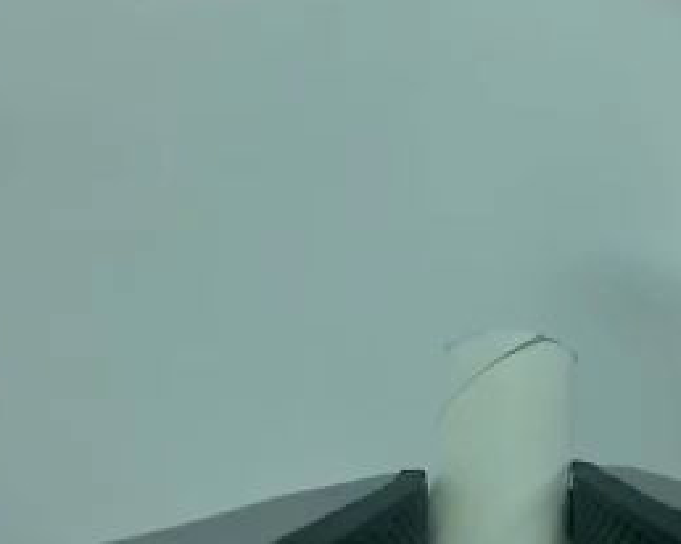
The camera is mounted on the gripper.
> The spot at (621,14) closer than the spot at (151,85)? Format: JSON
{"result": false}
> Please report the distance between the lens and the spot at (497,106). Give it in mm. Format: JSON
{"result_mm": 345}
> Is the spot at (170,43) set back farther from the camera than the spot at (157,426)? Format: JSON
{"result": true}
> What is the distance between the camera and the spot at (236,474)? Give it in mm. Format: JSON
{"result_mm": 235}
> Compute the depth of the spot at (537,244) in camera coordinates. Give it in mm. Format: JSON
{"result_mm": 301}
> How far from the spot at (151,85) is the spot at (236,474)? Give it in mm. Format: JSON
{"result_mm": 292}
